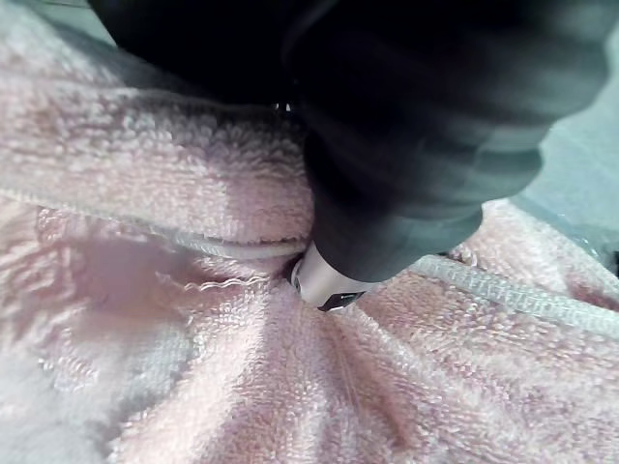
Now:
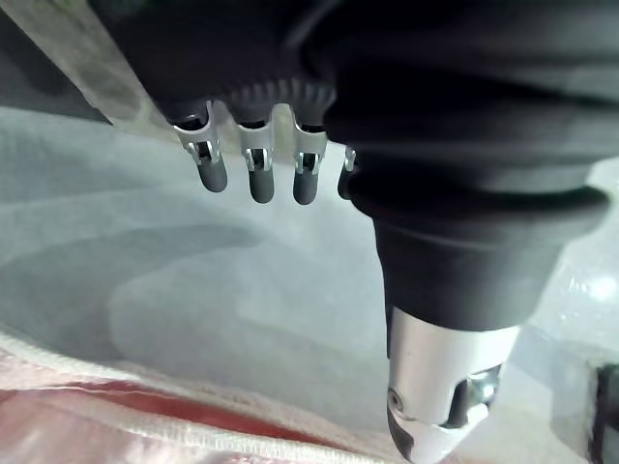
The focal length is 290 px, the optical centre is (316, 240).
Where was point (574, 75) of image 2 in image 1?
moved
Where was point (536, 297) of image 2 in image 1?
moved
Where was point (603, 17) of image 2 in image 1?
moved
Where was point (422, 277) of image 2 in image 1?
on the gripper
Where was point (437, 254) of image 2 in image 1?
on the gripper
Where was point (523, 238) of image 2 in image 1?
moved
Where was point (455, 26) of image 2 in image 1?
on the gripper
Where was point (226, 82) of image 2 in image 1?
on the gripper
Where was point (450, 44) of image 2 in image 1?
on the gripper
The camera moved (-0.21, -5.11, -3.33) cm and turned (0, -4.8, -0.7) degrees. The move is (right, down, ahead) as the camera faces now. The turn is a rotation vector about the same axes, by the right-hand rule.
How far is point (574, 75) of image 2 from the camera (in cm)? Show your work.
Match in image 1: it moved, so can't triangulate
Depth by eye ~ 4.2 cm
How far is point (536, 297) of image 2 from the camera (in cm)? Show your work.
Match in image 1: it moved, so can't triangulate
Depth by eye ~ 6.3 cm
